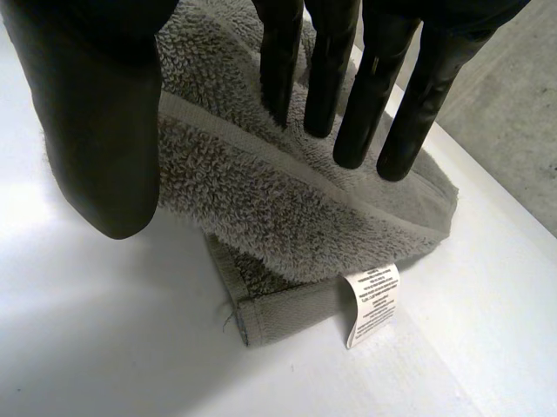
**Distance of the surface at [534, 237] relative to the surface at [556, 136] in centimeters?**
18.1 centimetres

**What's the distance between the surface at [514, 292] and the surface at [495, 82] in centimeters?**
41.1 centimetres

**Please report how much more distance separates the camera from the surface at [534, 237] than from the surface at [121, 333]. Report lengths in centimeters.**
30.5 centimetres

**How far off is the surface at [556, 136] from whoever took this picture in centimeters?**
57.4 centimetres

